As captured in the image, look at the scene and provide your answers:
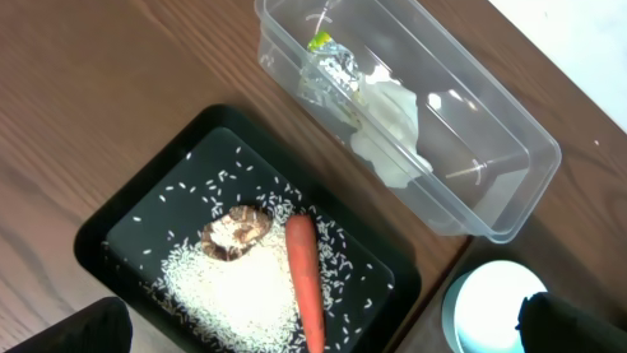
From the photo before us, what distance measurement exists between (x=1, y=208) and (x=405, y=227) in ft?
1.253

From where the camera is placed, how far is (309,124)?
450mm

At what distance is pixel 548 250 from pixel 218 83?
1.413 ft

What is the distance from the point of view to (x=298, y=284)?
1.276 ft

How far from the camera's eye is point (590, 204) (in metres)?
0.524

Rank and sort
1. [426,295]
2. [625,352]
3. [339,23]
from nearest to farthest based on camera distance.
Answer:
[625,352] < [426,295] < [339,23]

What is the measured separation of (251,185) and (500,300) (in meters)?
0.297

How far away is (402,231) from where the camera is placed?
0.450 metres

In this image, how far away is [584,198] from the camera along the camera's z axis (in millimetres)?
523

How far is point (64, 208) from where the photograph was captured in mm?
375

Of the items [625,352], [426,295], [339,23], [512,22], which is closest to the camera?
[625,352]

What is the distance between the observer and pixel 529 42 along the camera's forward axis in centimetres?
55.8

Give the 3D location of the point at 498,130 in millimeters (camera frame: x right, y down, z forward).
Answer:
(201, -50, 440)

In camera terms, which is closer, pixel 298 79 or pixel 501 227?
pixel 501 227

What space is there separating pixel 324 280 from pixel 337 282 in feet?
0.044

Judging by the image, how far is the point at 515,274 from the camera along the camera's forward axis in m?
0.430

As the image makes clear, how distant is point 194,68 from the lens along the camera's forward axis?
1.421 ft

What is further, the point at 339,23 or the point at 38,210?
the point at 339,23

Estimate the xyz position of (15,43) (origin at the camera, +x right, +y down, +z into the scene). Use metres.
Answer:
(-0.282, -0.126, 0.396)

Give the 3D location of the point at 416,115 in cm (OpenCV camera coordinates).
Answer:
(11.3, -6.7, 45.2)

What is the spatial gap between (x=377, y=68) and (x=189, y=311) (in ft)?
1.070

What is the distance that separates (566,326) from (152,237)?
0.365m
